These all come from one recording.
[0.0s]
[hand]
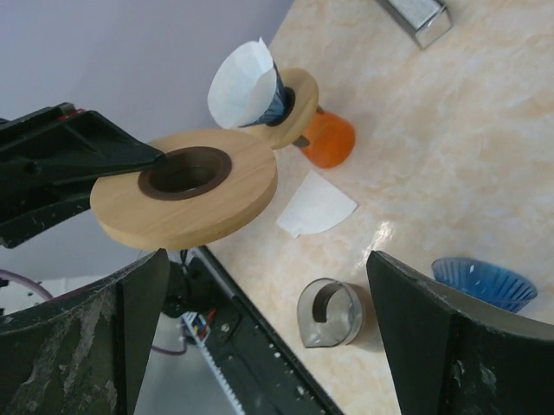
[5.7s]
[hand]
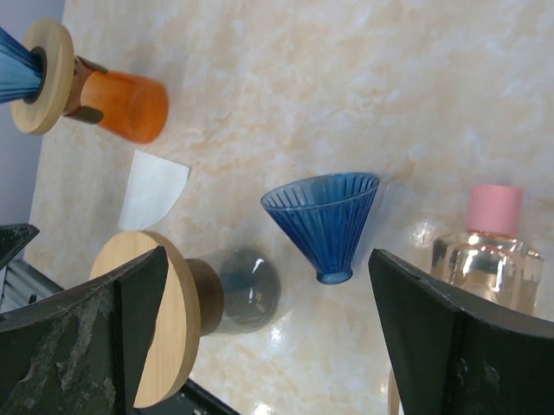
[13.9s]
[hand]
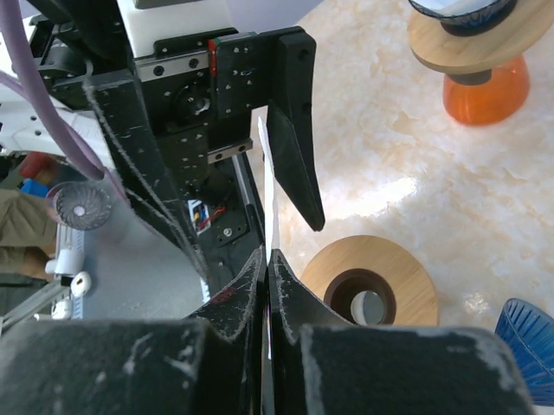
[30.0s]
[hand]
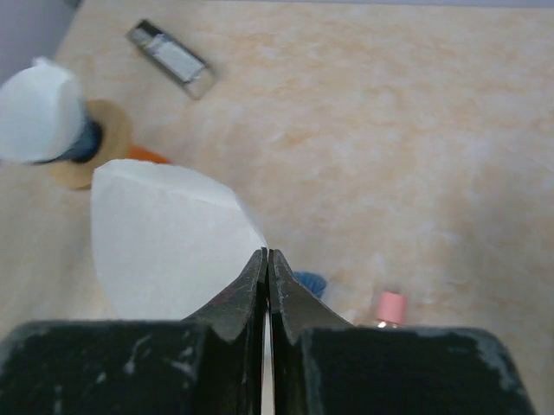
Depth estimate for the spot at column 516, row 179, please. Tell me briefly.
Approximately 40.3 centimeters.
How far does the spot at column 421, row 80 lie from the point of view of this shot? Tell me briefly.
Roughly 46.9 centimeters.
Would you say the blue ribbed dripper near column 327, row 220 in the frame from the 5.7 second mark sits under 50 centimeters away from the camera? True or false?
true
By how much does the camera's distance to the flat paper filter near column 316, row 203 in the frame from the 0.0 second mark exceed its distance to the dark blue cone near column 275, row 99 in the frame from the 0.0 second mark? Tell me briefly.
Roughly 15.2 centimeters farther from the camera.
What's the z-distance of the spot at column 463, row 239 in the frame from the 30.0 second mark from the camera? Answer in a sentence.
It's 40.0 centimeters away.
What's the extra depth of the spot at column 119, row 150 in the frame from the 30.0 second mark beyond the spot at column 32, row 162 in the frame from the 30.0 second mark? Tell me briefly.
By about 6.5 centimeters.
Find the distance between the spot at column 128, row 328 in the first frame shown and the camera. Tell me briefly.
Looks like 10.4 centimeters.
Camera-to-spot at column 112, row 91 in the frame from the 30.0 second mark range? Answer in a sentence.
The depth is 61.8 centimeters.
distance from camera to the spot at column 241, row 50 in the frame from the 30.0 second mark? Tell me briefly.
Maybe 56.6 centimeters.
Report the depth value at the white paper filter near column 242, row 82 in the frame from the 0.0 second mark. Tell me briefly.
44.1 centimeters or so.
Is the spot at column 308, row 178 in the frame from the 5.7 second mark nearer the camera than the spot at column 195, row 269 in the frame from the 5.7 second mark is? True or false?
false
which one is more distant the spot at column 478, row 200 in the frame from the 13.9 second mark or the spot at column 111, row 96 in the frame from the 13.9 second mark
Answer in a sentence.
That's the spot at column 478, row 200 in the frame from the 13.9 second mark.
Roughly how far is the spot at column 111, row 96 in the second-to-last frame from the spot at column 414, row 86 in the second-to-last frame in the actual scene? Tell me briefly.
Around 42.6 centimeters, point to point.
